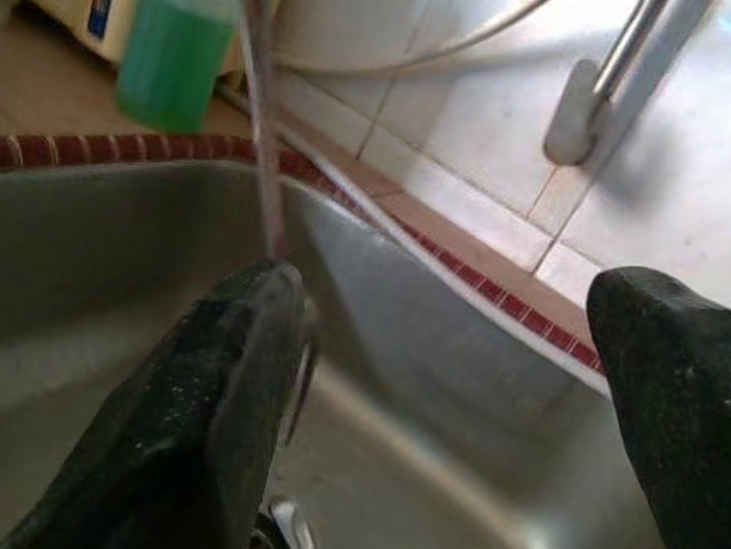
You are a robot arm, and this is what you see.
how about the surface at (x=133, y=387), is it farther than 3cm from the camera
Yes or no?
Yes.

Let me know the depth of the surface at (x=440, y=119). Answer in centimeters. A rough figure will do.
46

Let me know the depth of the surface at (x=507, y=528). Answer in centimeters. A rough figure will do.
39

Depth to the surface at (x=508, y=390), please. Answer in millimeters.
383

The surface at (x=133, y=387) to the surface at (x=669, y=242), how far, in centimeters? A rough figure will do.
41

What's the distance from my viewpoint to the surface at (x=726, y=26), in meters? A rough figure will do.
0.35

